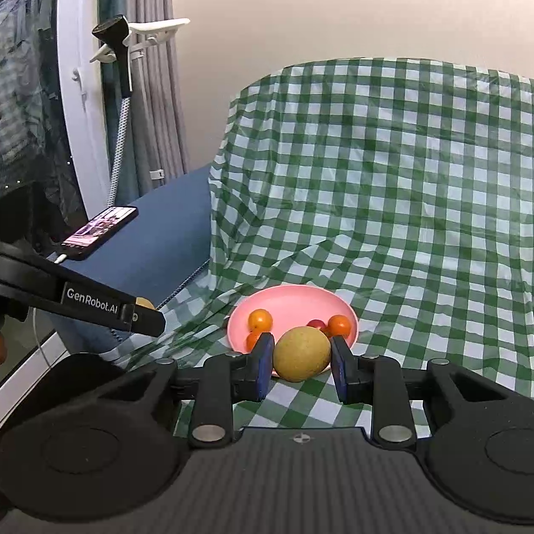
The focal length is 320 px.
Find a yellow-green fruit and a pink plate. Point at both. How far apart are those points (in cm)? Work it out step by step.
Yellow-green fruit: pixel (302, 351), depth ≈ 13.1 cm
Pink plate: pixel (293, 305), depth ≈ 53.9 cm
Gap in the image plane ≈ 3.5 cm
Depth gap = 53.9 − 13.1 = 40.8 cm
Straight-line distance = √(gap in the image plane² + depth gap²) = √(3.5² + 40.8²) = 40.9 cm
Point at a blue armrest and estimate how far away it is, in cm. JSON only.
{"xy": [152, 255], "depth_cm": 47.2}
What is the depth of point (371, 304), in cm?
55.0
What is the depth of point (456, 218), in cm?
63.8
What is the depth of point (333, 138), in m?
0.737
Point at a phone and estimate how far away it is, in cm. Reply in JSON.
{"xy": [78, 246], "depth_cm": 39.4}
